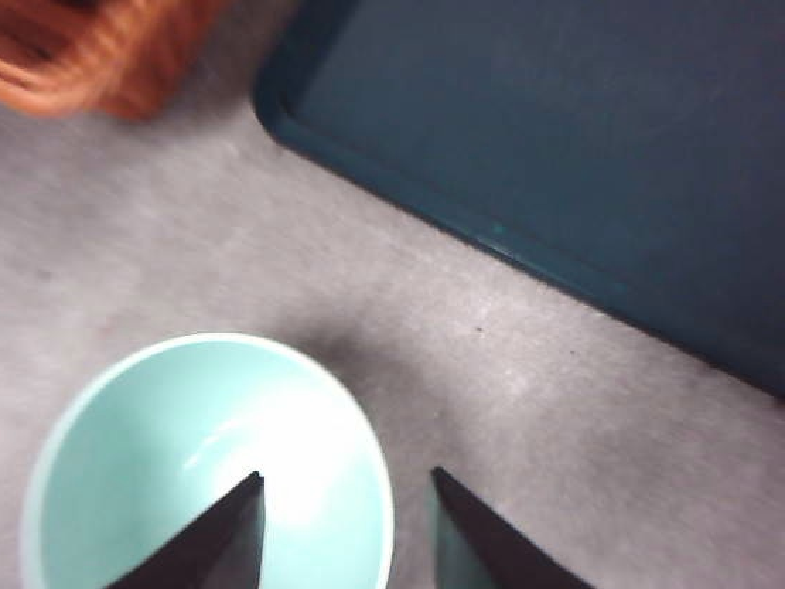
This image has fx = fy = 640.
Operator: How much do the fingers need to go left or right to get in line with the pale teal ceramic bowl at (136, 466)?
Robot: 3.1in left
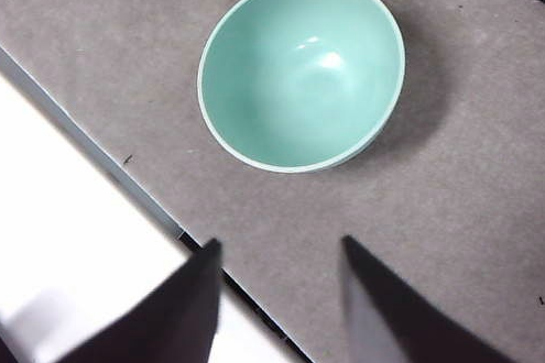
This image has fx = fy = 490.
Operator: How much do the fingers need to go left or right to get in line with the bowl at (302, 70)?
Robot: 0.6in right
